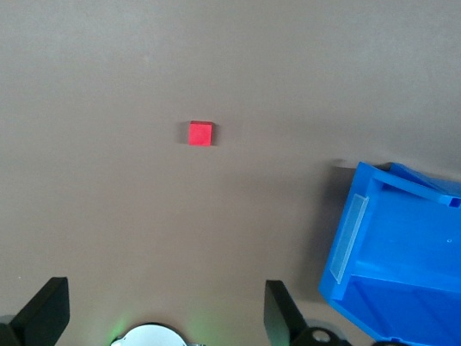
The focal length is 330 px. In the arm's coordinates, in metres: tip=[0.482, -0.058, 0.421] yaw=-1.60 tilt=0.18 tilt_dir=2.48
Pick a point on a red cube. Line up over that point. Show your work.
Red cube: at (199, 128)
Where the gripper would land: (207, 154)
Gap right in the picture ≈ -0.011 m
Gap up in the picture ≈ 0.047 m
Picture right, in the arm's axes = (cos(yaw), sin(yaw)) = (cos(-1.60), sin(-1.60)) = (-0.029, -1.000)
Picture up, in the arm's axes = (-sin(yaw), cos(yaw)) = (1.000, -0.029)
Move = gap right × picture right + gap up × picture up = -0.011 × (-0.029, -1.000) + 0.047 × (1.000, -0.029) = (0.047, 0.010) m
Target = tip + move = (0.482, -0.058) + (0.047, 0.010) = (0.529, -0.048) m
Length of the move = √(0.047² + 0.010²) = 0.048 m
Lined up before moving (within 0.02 m)? 0.048 ≥ 0.02, so no
